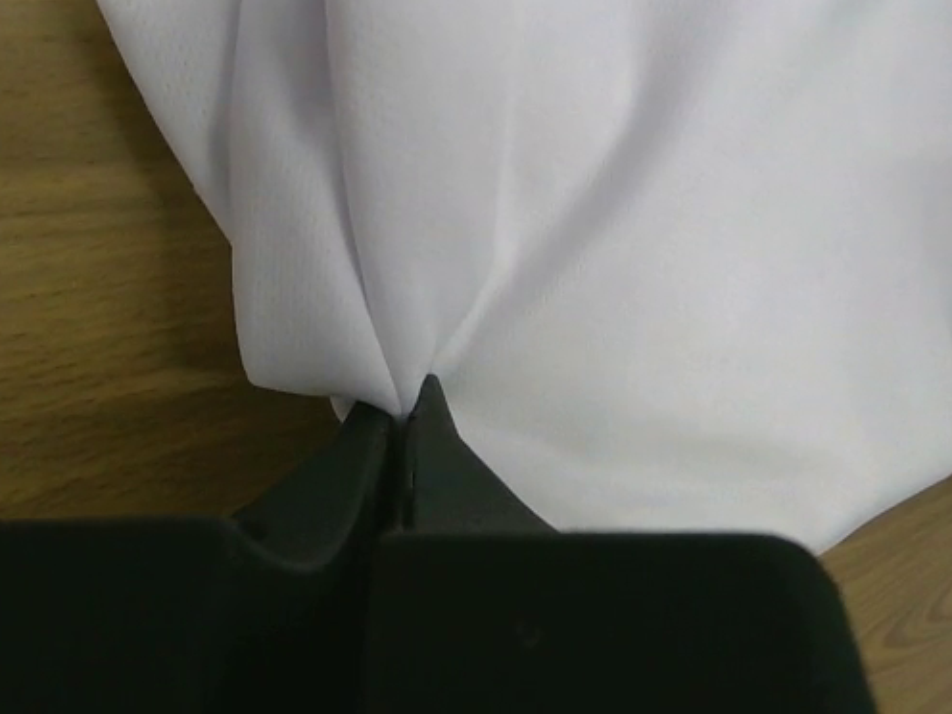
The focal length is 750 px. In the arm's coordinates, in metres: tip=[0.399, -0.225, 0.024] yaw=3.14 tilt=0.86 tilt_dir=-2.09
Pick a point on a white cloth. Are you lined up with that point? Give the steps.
White cloth: pixel (617, 129)
Going straight down, the gripper lands at: (387, 382)
Gap right in the image ≈ 0.041 m
Gap up in the image ≈ 0.052 m
Image right, in the arm's axes = (cos(yaw), sin(yaw)) = (cos(3.14), sin(3.14)) = (-1.000, 0.002)
Image up, in the arm's axes = (-sin(yaw), cos(yaw)) = (-0.002, -1.000)
Move = gap right * image right + gap up * image up = 0.041 * (-1.000, 0.002) + 0.052 * (-0.002, -1.000) = (-0.041, -0.052) m
Target = tip + move = (0.399, -0.225) + (-0.041, -0.052) = (0.358, -0.277) m
Distance to move = sqrt((-0.041)^2 + (-0.052)^2) = 0.066 m
Lined up (within 0.02 m)? 0.066 >= 0.02, so no
